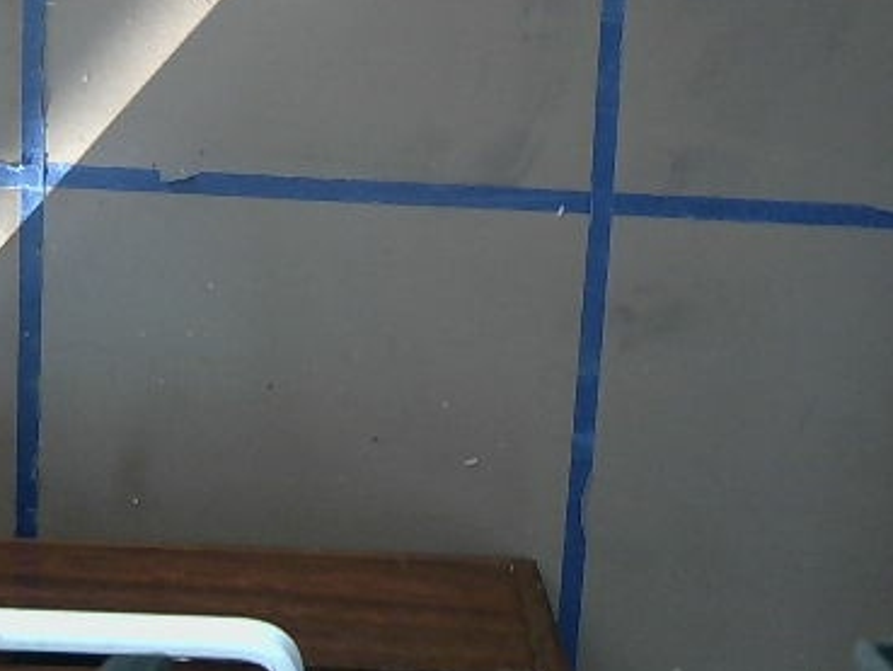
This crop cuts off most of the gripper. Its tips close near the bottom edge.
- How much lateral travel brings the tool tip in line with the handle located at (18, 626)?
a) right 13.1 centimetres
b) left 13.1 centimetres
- b) left 13.1 centimetres
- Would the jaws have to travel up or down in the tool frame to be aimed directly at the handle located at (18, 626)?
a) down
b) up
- a) down
